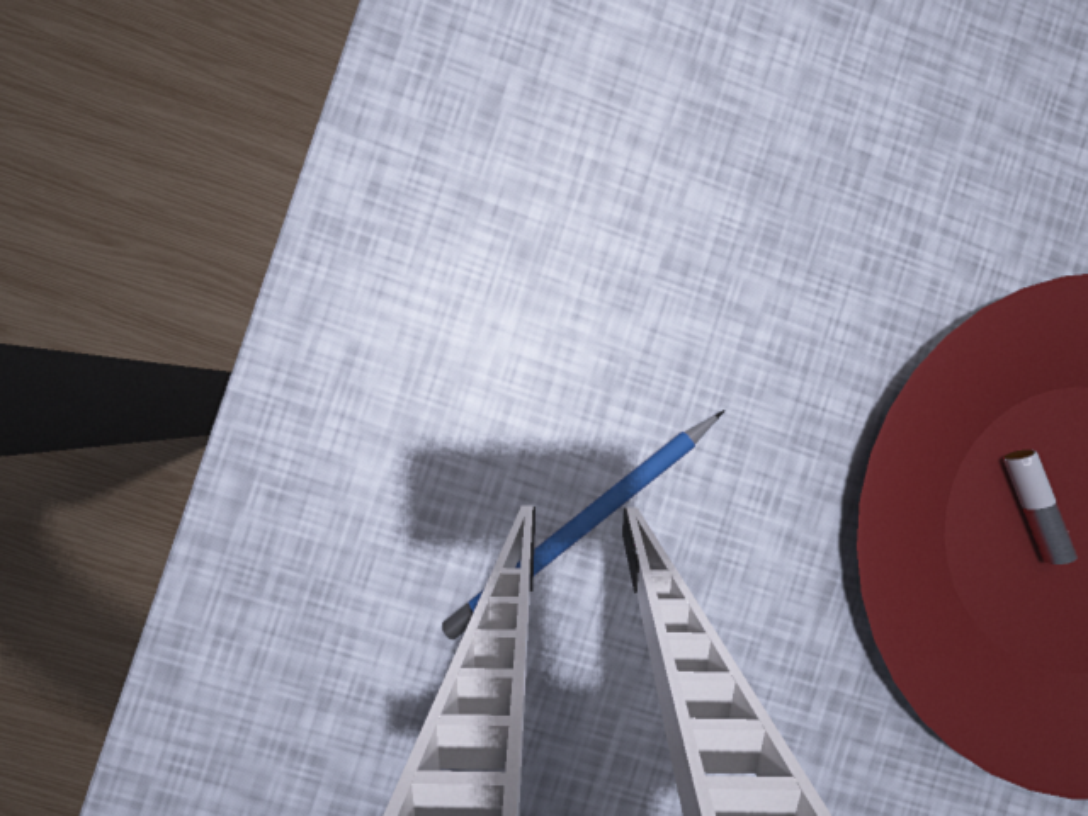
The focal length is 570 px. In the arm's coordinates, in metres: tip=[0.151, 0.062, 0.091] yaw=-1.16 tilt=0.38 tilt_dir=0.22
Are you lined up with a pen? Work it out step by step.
Pen: at (595, 512)
Going straight down, the gripper lands at: (561, 493)
Gap right in the picture ≈ 0.013 m
Gap up in the picture ≈ -0.006 m
Picture right, in the arm's axes = (cos(yaw), sin(yaw)) = (cos(-1.16), sin(-1.16)) = (0.399, -0.917)
Picture up, in the arm's axes = (-sin(yaw), cos(yaw)) = (0.917, 0.399)
Move = gap right × picture right + gap up × picture up = 0.013 × (0.399, -0.917) + (-0.006) × (0.917, 0.399) = (0.000, -0.014) m
Goal = tip + move = (0.151, 0.062) + (0.000, -0.014) = (0.151, 0.048) m
Distance to move = √(0.000² + (-0.014)²) = 0.014 m
Lined up (within 0.02 m)? 0.014 < 0.02, so yes
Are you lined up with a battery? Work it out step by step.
Battery: at (1041, 507)
Going straight down, the gripper lands at: (561, 493)
Gap right in the picture ≈ 0.181 m
Gap up in the picture ≈ -0.002 m
Picture right, in the arm's axes = (cos(yaw), sin(yaw)) = (cos(-1.16), sin(-1.16)) = (0.399, -0.917)
Picture up, in the arm's axes = (-sin(yaw), cos(yaw)) = (0.917, 0.399)
Move = gap right × picture right + gap up × picture up = 0.181 × (0.399, -0.917) + (-0.002) × (0.917, 0.399) = (0.070, -0.167) m
Goal = tip + move = (0.151, 0.062) + (0.070, -0.167) = (0.221, -0.105) m
Distance to move = √(0.070² + (-0.167)²) = 0.181 m
Lined up (within 0.02 m)? 0.181 ≥ 0.02, so no
